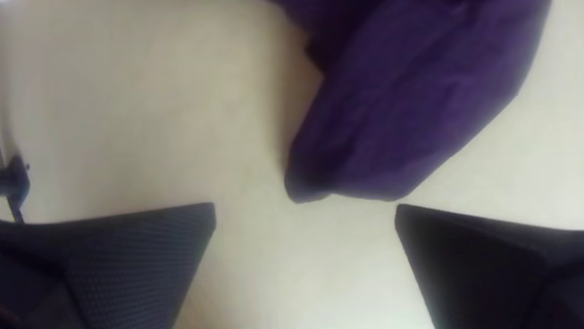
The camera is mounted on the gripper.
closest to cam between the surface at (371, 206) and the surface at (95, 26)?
the surface at (371, 206)

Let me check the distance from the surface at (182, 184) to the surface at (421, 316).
190 millimeters

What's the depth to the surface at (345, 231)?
191 millimeters

